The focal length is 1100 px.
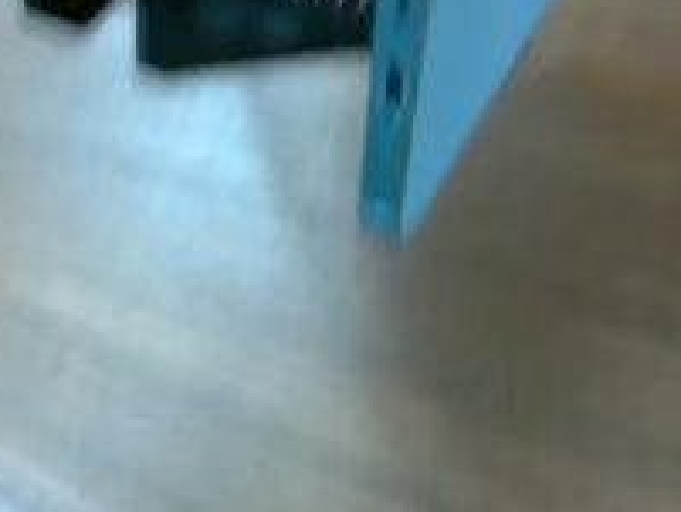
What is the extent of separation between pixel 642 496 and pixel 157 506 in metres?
0.185

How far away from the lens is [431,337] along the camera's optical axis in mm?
407

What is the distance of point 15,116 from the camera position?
1.588 feet

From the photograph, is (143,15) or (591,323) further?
(591,323)

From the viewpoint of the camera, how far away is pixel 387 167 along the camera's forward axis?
16.7cm

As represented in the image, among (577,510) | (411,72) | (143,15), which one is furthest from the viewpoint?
(577,510)

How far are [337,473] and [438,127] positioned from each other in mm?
256

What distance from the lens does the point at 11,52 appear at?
0.490 meters

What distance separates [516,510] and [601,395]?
0.050 metres

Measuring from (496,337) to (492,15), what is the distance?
22.4 cm

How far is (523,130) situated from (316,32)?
0.651 feet

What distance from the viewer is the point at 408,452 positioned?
403 mm

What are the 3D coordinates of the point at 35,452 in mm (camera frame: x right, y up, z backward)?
(-127, -82, -455)

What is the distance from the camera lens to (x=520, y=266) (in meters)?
0.400

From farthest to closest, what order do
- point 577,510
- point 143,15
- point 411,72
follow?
point 577,510, point 143,15, point 411,72

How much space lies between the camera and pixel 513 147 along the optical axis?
1.339 ft

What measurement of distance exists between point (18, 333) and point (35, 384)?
2.4 cm

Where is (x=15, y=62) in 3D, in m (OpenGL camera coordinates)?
(-0.146, 0.086, -0.489)

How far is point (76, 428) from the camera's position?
450mm

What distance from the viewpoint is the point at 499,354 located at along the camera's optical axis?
0.398 metres

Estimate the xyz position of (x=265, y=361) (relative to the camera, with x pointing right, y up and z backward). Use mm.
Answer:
(-29, -41, -427)

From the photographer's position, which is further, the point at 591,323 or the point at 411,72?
the point at 591,323
